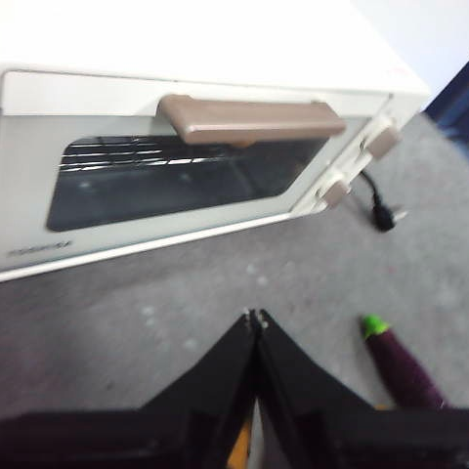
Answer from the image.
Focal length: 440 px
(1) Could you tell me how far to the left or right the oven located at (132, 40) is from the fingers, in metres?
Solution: Roughly 0.06 metres to the left.
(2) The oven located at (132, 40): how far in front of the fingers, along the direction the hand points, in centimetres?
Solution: About 14 centimetres, forward only.
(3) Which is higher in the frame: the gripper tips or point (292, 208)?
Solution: In the frame, point (292, 208) appears higher than the gripper tips.
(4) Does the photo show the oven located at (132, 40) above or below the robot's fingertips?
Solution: The oven located at (132, 40) appears above the robot's fingertips in the photo.
